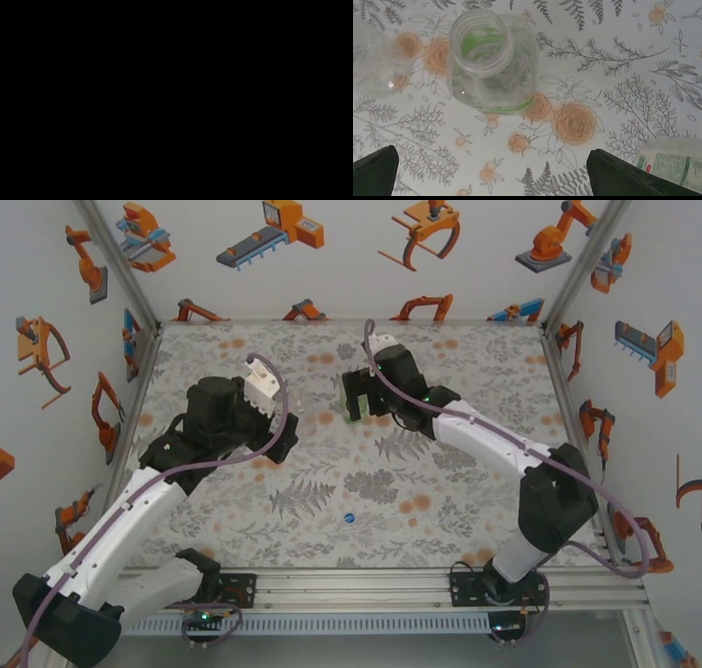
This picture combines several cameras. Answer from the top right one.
What's the approach distance from the fingertips to the green bottle at (492, 58)? -> 4.5 centimeters
